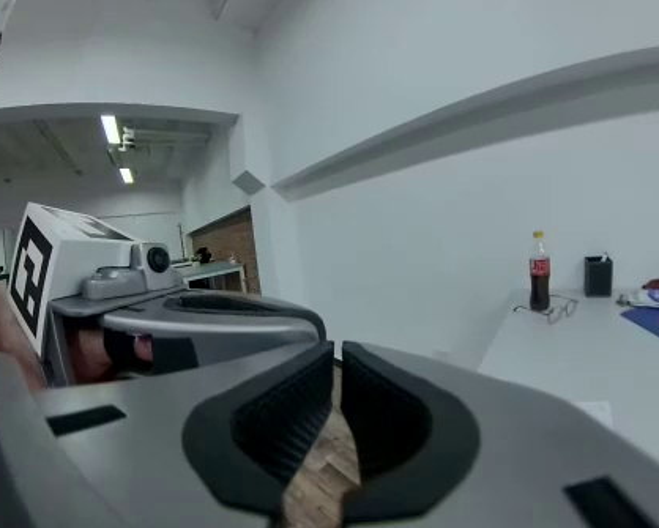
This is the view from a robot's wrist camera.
Can you tell how far the surface at (434, 159) is from the camera? Use a full sentence.
=> In camera coordinates, the surface at (434, 159) has a depth of 95.4 cm.
In this picture, how far from the camera is the surface at (385, 197)? Use a full sentence.
=> The camera's distance to the surface at (385, 197) comes out to 121.2 cm.
Please tell me whether the surface at (265, 243) or the surface at (221, 334) is farther from the camera. Use a full sentence.
=> For the surface at (265, 243) versus the surface at (221, 334), the deeper object is the surface at (265, 243).
Looking at this photo, what's the depth of the surface at (450, 314)? Use a full sentence.
=> Relative to the camera, the surface at (450, 314) sits at a depth of 106.1 cm.
Estimate depth: the surface at (486, 130). Use a full sentence.
=> The depth of the surface at (486, 130) is 74.8 cm.
